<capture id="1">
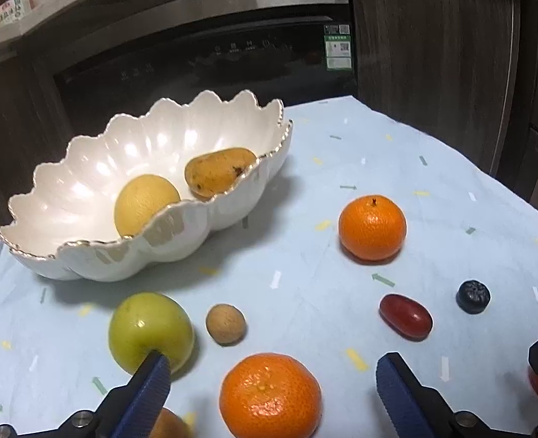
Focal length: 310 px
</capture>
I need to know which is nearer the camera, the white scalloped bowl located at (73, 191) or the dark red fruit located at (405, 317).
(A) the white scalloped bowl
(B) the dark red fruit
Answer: B
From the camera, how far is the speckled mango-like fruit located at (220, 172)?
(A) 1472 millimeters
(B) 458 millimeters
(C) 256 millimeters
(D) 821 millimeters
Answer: C
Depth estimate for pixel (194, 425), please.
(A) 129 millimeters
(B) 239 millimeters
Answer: A
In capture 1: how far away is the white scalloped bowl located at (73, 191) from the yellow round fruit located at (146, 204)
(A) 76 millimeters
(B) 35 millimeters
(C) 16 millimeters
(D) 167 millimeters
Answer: D
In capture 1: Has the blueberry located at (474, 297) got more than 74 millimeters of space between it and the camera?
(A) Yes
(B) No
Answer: A
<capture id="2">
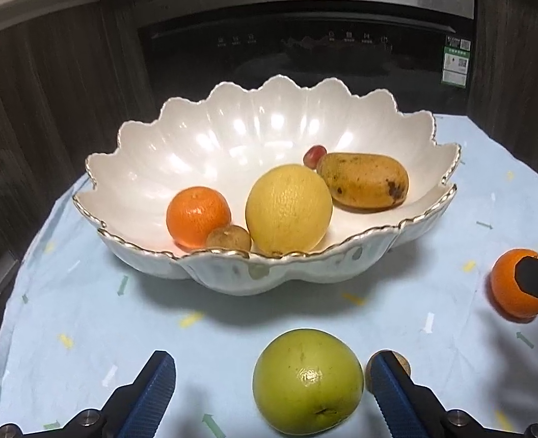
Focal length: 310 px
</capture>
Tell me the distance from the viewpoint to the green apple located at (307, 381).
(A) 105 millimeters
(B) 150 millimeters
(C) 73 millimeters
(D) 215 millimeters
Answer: A
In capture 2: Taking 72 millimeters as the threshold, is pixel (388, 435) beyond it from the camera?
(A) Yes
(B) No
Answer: A
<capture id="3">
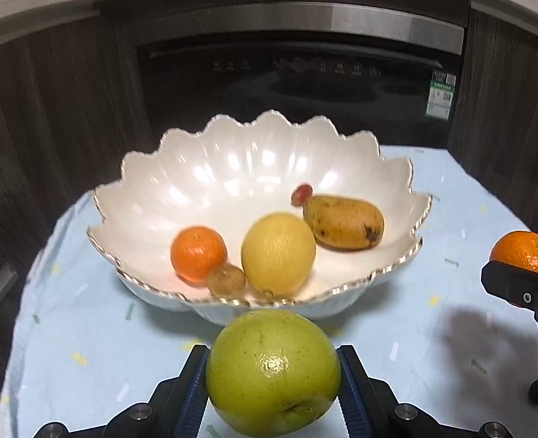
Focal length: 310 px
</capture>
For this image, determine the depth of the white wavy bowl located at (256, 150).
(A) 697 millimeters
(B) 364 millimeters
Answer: B
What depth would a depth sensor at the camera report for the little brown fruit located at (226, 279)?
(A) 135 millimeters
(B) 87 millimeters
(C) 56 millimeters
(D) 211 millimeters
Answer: D
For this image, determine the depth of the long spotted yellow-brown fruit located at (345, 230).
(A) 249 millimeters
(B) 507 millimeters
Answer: A
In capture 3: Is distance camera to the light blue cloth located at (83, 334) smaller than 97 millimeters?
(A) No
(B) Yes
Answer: A
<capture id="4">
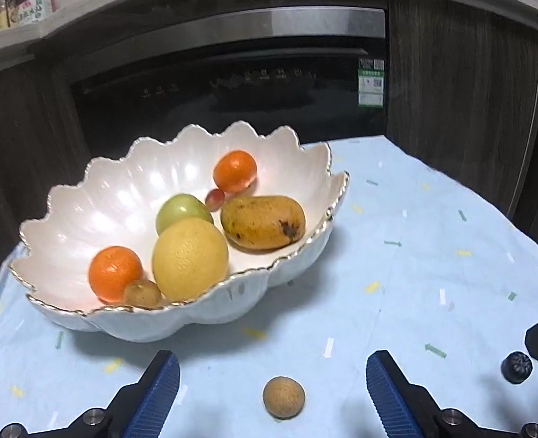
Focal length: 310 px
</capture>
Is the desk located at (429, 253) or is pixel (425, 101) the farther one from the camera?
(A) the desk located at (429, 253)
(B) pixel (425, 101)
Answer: B
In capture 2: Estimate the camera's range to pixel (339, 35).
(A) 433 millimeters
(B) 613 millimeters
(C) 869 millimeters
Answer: A
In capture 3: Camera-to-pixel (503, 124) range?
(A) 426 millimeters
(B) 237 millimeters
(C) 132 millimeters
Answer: A
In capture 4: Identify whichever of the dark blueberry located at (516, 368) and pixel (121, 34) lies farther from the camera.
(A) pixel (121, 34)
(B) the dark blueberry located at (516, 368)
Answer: A
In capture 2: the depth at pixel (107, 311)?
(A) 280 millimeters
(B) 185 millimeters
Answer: B
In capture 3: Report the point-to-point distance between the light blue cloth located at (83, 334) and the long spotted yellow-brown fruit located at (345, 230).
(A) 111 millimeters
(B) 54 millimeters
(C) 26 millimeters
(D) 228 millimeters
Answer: D
